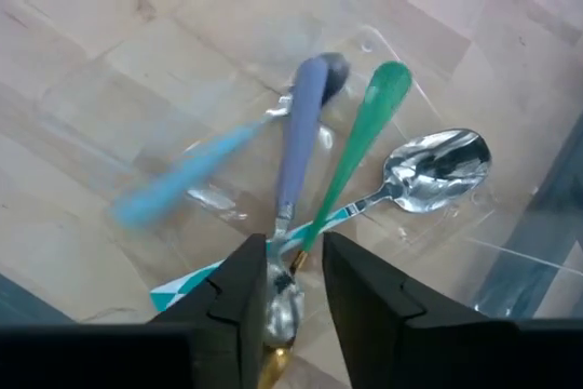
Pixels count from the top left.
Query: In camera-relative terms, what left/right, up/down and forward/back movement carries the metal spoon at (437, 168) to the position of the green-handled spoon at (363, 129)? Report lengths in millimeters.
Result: Left: 44 mm, up: 25 mm, forward: 6 mm
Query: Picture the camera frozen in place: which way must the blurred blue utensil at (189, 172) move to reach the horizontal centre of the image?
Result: Right
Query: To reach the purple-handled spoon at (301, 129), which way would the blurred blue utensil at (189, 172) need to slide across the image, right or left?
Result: Right
